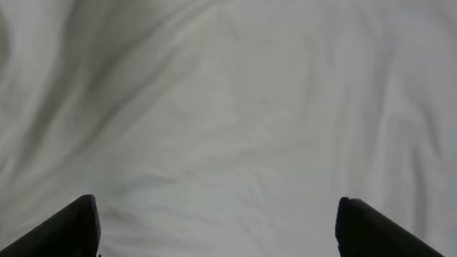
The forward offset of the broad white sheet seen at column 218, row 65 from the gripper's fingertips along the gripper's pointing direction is 25.4 cm.
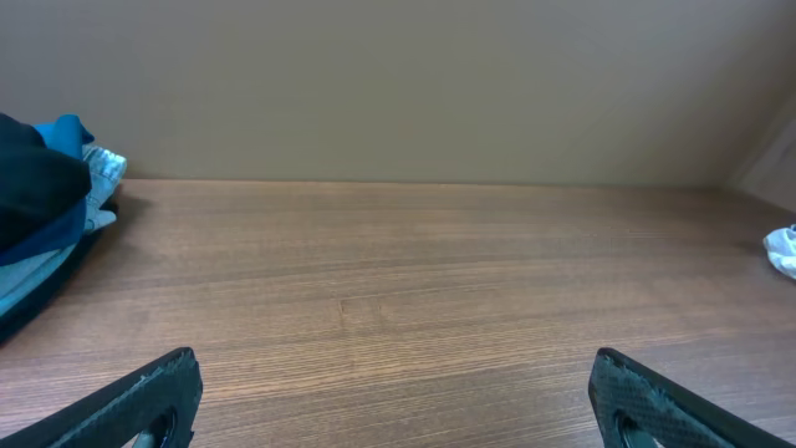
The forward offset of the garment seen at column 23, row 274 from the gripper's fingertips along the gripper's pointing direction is 19.8 cm.
